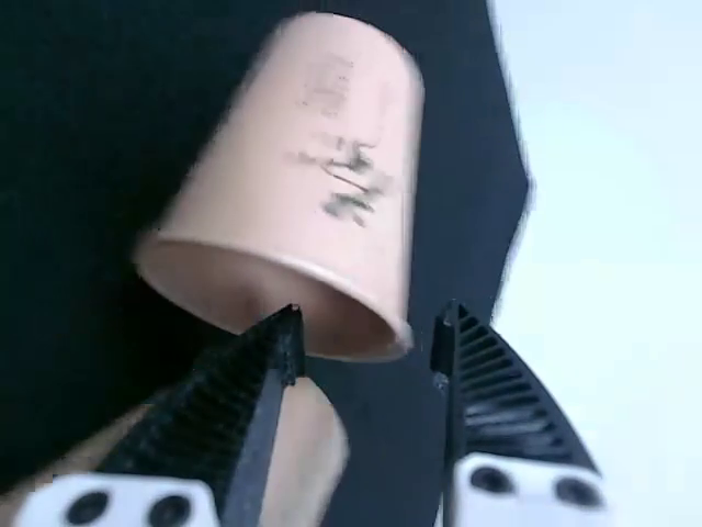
Estimate the distance from the camera to the point at (556, 179). I need it in inches. Answer in JSON.
Answer:
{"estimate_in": 21.1}
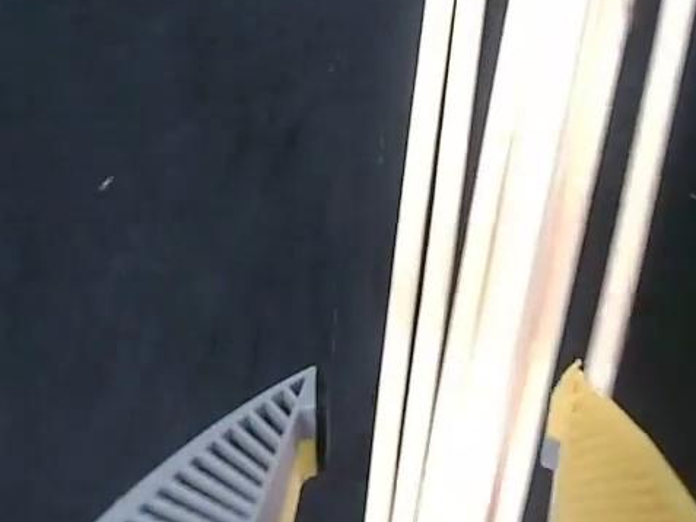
Estimate the distance from the camera to the point at (62, 365). I need it in inches. Answer in JSON.
Answer:
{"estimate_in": 6.1}
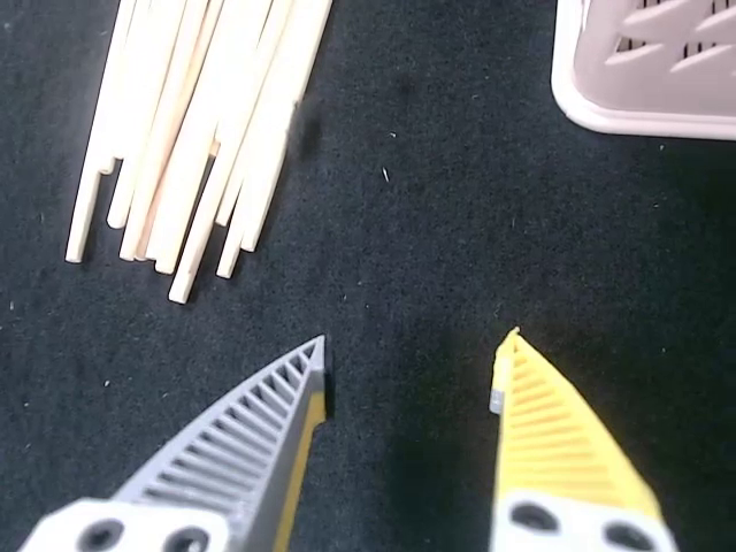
Estimate the distance from the camera to the point at (416, 112). I need it in inches. Answer in JSON.
Answer:
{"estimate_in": 7.0}
